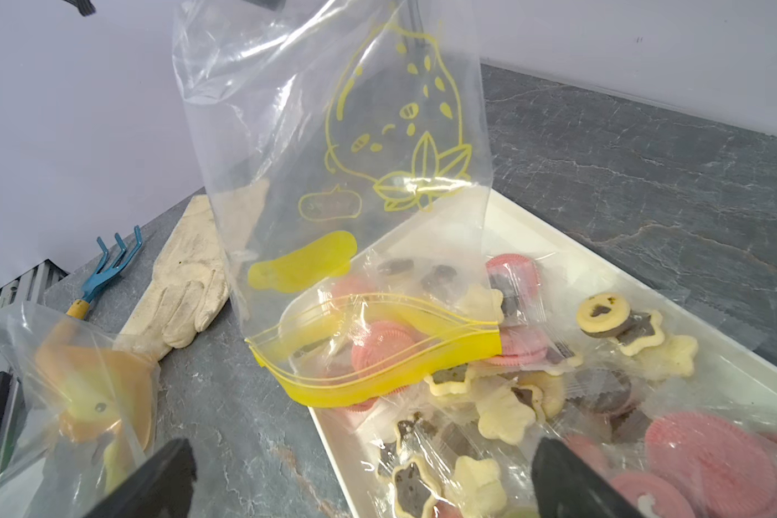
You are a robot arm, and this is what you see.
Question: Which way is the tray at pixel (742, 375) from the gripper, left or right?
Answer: right

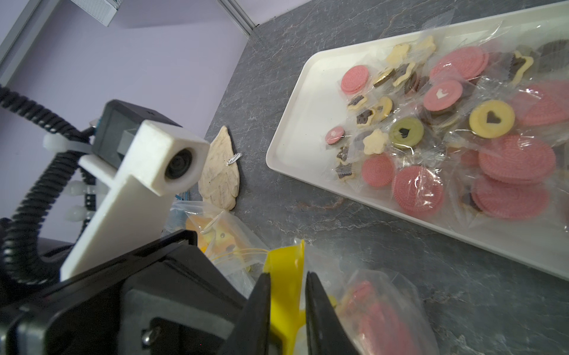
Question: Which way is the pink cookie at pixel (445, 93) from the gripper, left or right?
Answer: right

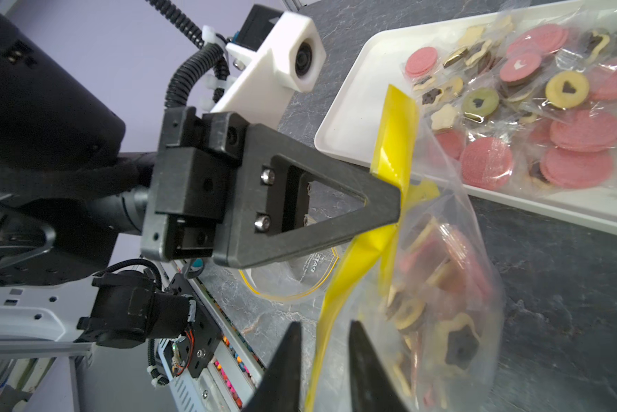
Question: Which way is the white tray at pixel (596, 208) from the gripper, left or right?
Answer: right

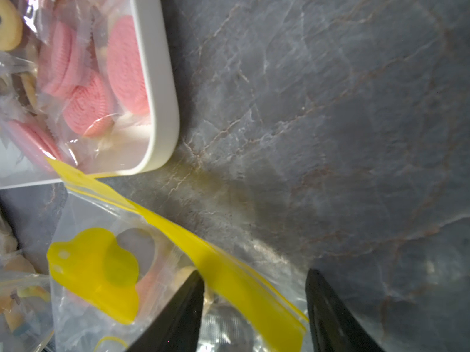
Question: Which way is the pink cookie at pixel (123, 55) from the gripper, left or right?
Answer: left

